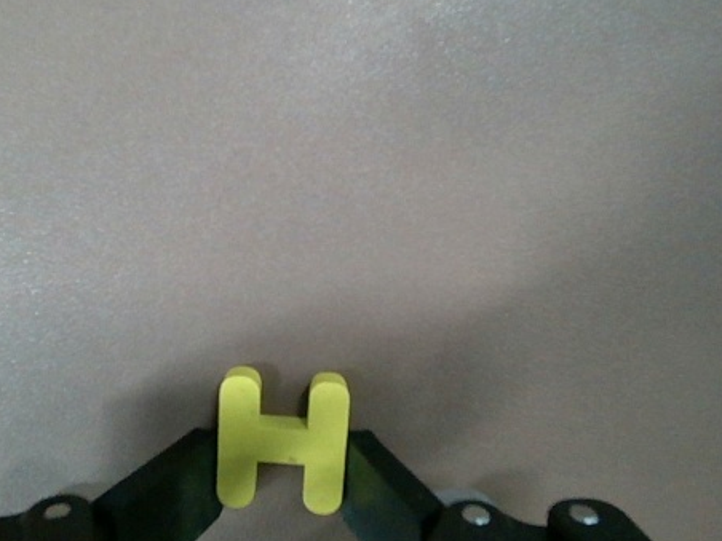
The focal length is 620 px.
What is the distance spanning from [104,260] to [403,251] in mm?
69

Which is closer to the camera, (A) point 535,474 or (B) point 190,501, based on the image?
(B) point 190,501

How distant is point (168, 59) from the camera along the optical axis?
0.438ft

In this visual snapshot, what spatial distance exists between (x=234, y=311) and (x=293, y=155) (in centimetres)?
3.8

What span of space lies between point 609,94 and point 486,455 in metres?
0.087

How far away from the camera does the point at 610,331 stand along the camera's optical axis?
147 millimetres

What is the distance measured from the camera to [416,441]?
149 mm

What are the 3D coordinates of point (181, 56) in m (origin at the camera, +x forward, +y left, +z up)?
(0.134, 0.040, 0.048)

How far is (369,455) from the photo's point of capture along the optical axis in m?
0.137

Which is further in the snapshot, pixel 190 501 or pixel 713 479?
pixel 713 479

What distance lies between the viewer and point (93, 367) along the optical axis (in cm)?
14.3

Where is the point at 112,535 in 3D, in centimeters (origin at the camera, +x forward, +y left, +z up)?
(10.7, 4.3, -4.6)

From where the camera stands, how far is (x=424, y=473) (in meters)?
0.150

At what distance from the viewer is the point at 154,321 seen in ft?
0.466

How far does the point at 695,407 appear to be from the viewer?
150 millimetres

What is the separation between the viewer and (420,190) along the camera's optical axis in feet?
0.460

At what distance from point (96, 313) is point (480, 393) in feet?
0.299

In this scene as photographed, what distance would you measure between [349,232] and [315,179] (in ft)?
0.046

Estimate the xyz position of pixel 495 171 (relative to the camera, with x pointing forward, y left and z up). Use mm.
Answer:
(140, -30, 22)

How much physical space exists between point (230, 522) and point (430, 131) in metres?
0.104
